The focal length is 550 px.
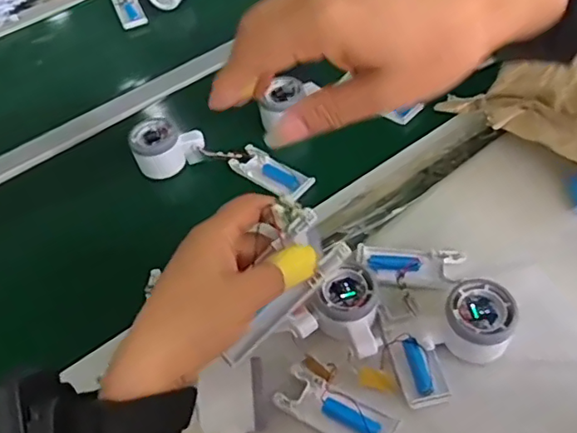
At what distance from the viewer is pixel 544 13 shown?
0.754ft

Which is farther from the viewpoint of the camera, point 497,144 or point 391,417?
point 497,144

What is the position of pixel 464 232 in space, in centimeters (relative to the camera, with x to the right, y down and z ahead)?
(21.9, 2.0, 68.5)

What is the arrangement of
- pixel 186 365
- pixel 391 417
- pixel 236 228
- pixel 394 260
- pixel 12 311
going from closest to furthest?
pixel 186 365 → pixel 236 228 → pixel 391 417 → pixel 394 260 → pixel 12 311

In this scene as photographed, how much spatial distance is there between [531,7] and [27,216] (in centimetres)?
74.8

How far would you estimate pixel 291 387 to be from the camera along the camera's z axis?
1.572 ft

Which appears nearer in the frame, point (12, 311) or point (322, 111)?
point (322, 111)

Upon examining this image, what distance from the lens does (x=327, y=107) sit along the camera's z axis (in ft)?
0.872

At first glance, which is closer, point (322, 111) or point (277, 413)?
point (322, 111)

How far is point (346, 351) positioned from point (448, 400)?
0.094m

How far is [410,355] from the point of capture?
19.07 inches

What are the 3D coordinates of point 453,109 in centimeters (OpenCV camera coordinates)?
(17.4, -11.3, 58.1)

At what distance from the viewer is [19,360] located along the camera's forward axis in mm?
758

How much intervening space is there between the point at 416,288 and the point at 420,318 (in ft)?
0.101

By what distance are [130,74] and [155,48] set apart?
63 mm

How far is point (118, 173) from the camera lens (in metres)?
0.847

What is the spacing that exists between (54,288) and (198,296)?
1.929ft

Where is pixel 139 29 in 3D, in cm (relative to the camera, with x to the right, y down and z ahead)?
(-25.0, -31.2, 92.2)

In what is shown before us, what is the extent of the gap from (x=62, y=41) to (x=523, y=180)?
718 mm

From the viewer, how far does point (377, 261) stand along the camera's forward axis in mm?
542

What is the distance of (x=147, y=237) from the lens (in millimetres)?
861

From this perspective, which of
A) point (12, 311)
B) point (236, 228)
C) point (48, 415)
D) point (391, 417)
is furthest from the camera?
point (12, 311)

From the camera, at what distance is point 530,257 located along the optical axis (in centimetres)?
61.8
